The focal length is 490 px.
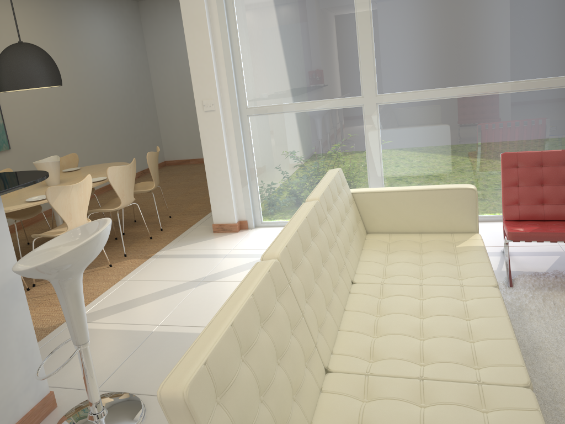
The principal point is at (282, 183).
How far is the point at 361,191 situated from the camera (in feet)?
10.8

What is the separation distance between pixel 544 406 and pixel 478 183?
8.69ft

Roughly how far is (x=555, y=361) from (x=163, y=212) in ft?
16.0

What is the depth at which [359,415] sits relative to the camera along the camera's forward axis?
5.37 ft

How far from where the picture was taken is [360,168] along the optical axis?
189 inches

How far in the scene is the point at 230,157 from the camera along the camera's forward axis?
199 inches

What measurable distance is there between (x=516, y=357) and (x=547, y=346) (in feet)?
3.03

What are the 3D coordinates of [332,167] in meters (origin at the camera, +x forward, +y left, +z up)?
(4.87, -0.50, 0.16)

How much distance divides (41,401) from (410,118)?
11.9 ft

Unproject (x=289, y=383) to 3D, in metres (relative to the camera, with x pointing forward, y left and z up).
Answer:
(1.57, -0.02, -0.65)

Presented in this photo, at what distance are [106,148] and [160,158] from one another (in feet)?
5.64

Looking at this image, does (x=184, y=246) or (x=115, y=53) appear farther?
(x=115, y=53)

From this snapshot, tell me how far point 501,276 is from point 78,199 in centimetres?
345

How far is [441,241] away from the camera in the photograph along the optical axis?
3.08 meters

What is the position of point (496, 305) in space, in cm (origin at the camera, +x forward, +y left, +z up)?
(224, -98, -56)

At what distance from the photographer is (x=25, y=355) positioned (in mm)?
2427

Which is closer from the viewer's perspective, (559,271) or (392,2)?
(559,271)

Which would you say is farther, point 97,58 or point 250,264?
point 97,58

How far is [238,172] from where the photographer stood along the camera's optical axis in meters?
5.08

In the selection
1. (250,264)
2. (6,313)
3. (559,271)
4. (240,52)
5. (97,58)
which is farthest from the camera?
(97,58)

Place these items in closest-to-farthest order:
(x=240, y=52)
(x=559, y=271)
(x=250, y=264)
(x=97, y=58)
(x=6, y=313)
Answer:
(x=6, y=313), (x=559, y=271), (x=250, y=264), (x=240, y=52), (x=97, y=58)

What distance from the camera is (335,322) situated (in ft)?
7.09

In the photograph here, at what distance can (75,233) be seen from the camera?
241cm
